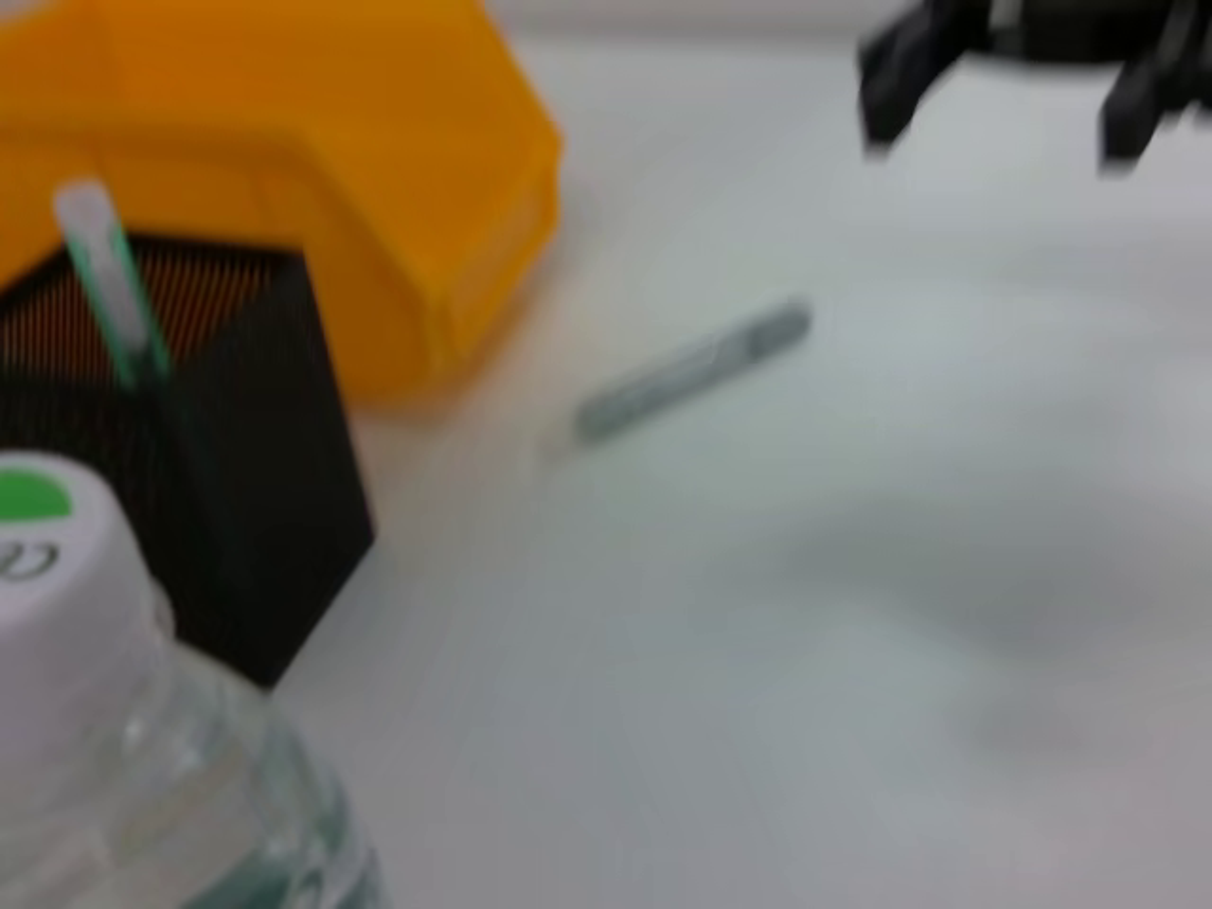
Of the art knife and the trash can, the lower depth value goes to the trash can.
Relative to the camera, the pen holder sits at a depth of 0.28 m.
